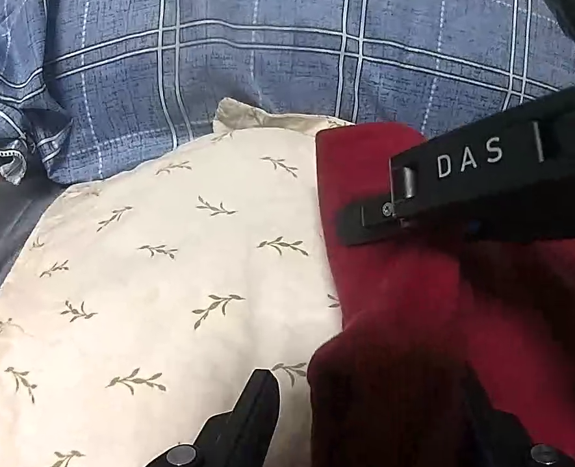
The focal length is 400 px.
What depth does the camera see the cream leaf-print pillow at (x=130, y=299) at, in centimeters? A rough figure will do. About 18 cm
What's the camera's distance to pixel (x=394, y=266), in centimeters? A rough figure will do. About 15 cm
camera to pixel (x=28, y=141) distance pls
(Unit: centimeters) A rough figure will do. About 28 cm
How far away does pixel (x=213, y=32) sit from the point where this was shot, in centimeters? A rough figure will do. About 28 cm
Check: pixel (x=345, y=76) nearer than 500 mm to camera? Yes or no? Yes
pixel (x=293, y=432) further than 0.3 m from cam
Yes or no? No
